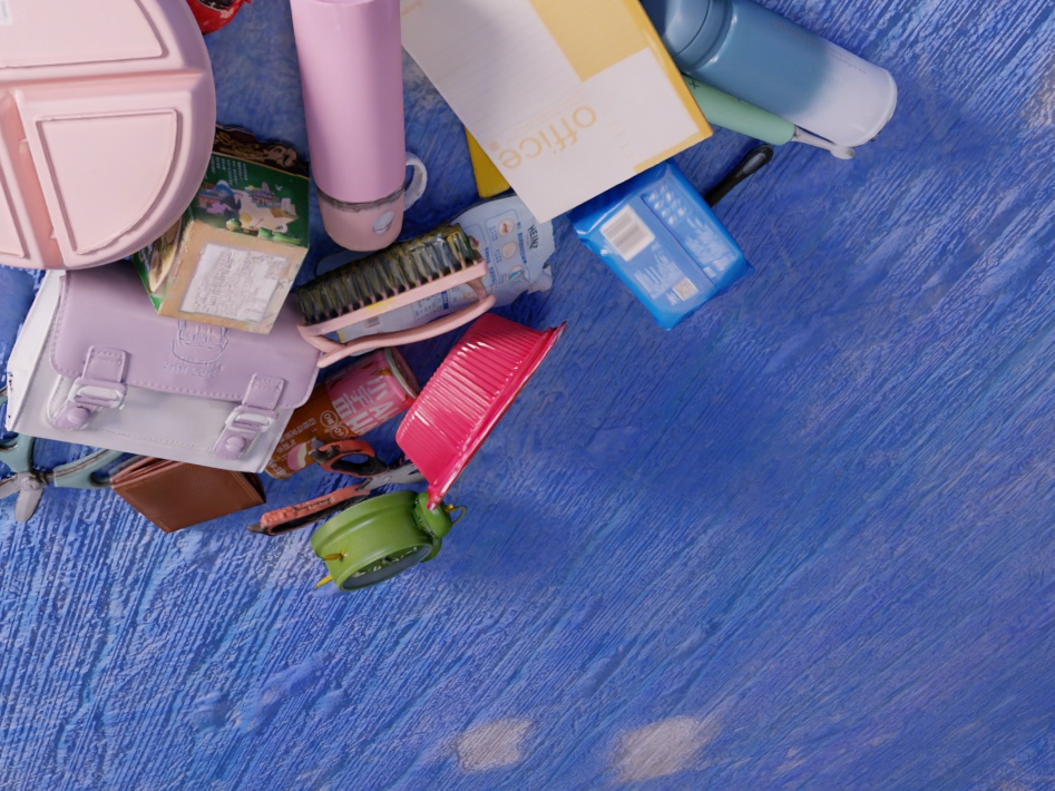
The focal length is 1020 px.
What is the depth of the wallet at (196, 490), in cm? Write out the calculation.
Edge pixels: (109, 480), (263, 504)
Real size across the line of sight ≈ 13.7 cm
Size in the image = √((263 - 109)² + (504 - 480)²) = 156 px
Depth = focal length · real size / size in the image = 1020 · 13.7 / 156 = 89.6 cm
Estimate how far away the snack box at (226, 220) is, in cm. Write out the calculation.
Edge pixels: (275, 140), (187, 320)
Real size across the line of sight ≈ 13.5 cm
Size in the image = √((275 - 187)² + (320 - 140)²) = 200 px
Depth = focal length · real size / size in the image = 1020 · 13.5 / 200 = 68.8 cm
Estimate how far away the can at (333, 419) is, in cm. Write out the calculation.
Edge pixels: (265, 468), (417, 382)
Real size across the line of sight ≈ 15.0 cm
Size in the image = √((417 - 265)² + (468 - 382)²) = 175 px
Depth = focal length · real size / size in the image = 1020 · 15.0 / 175 = 87.4 cm
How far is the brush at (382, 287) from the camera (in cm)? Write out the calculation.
Edge pixels: (301, 334), (486, 262)
Real size across the line of sight ≈ 14.6 cm
Size in the image = √((486 - 301)² + (334 - 262)²) = 199 px
Depth = focal length · real size / size in the image = 1020 · 14.6 / 199 = 74.8 cm
